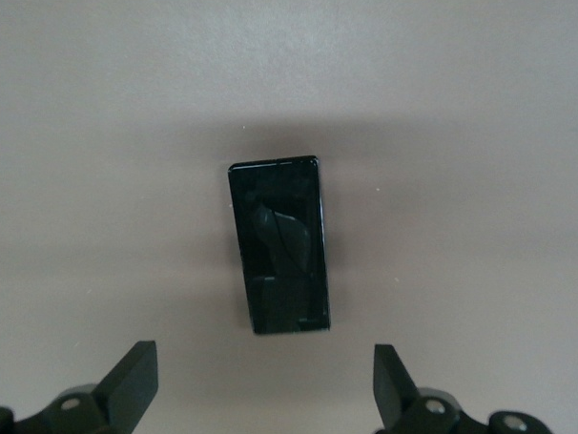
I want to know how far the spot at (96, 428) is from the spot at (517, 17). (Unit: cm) 33 cm.
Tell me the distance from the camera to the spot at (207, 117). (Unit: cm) 28 cm.
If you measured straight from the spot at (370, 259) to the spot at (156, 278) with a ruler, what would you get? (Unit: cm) 19 cm.
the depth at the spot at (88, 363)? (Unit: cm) 36 cm.
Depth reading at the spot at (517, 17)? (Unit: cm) 26 cm.
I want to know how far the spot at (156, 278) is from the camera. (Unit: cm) 33 cm.
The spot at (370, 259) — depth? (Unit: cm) 32 cm.
